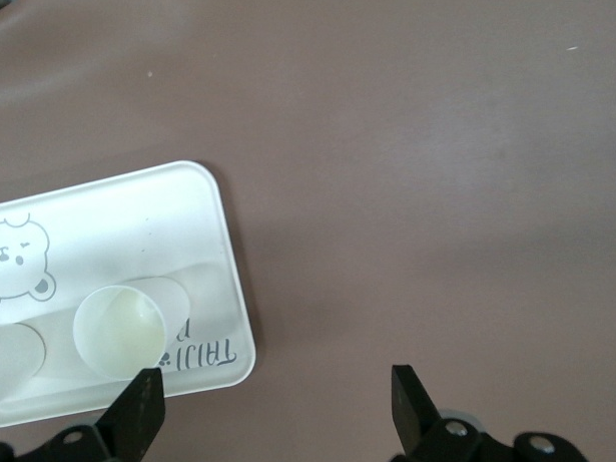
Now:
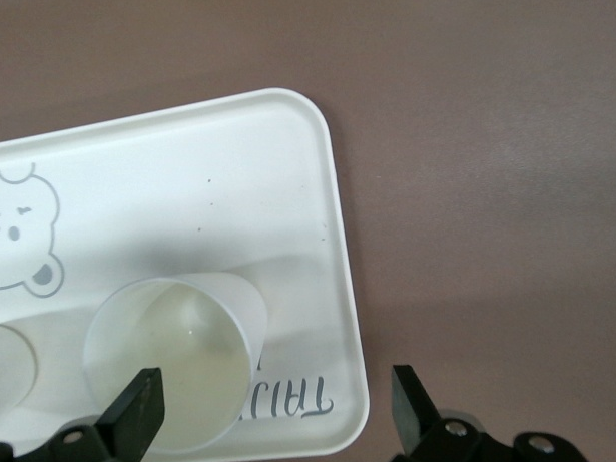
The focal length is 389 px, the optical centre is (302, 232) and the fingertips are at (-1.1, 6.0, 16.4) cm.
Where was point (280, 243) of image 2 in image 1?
[195, 255]
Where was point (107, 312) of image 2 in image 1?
[84, 308]
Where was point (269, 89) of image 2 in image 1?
[178, 161]
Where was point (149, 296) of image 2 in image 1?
[111, 296]
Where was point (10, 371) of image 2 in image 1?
[27, 353]
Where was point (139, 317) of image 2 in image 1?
[105, 309]
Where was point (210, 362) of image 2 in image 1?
[155, 334]
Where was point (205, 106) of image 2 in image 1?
[139, 174]
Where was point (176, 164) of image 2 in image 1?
[124, 210]
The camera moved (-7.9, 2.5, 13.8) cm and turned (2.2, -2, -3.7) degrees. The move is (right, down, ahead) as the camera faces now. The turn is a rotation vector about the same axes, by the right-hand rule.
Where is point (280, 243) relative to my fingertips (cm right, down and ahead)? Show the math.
Same point in image 1: (195, 255)
Lens distortion: small
Corrected for the turn = (195, 255) rotated by (-2.2, 2, 3.7) degrees = (207, 263)
Shift in x = 207 - 280 = -73 px
Pixels from centre = 207 - 302 = -95 px
Depth = (focal length * move right - pixels from centre * move ahead) / shift = (389 * (-7.9) - (-95) * 13.8) / (-73) = (-3073.1 - (-1311)) / (-73) = -1762.1 / (-73) = 24.1 cm
Right of the camera = (x - centre x) * depth / focal length = (280 - 302) * 24.1 / 389 = -1.4 cm
Down from the camera = (y - centre y) * depth / focal length = (243 - 232) * 24.1 / 389 = 0.7 cm
From the fingertips = (right, down, depth) - fingertips = (-1.4, 0.7, 24.1) - (-1.1, 6.0, 16.4) = (-0.3, -5.3, 7.7) cm
Between the fingers? no
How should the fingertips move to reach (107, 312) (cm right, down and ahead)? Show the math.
Same point in image 1: (84, 308)
Lens distortion: small, but the point shifts too little to triangulate reliably
Depth by eye: about 17.5 cm
Right of the camera = (x - centre x) * depth / focal length = (107 - 302) * 17.5 / 389 = -8.8 cm
Down from the camera = (y - centre y) * depth / focal length = (312 - 232) * 17.5 / 389 = 3.6 cm
From the fingertips = (right, down, depth) - fingertips = (-8.8, 3.6, 17.5) - (-1.1, 6.0, 16.4) = (-7.7, -2.4, 1.1) cm
Between the fingers? no
